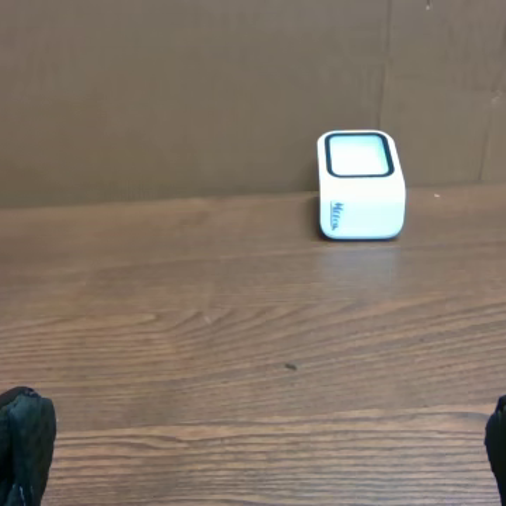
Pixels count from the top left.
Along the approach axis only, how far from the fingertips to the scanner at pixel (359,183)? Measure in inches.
15.6
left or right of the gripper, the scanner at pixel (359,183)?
right
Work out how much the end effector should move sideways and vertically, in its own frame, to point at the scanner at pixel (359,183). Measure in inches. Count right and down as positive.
[3.8, 2.9]
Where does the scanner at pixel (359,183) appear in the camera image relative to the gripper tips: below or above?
above
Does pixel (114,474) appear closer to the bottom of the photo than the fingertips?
yes
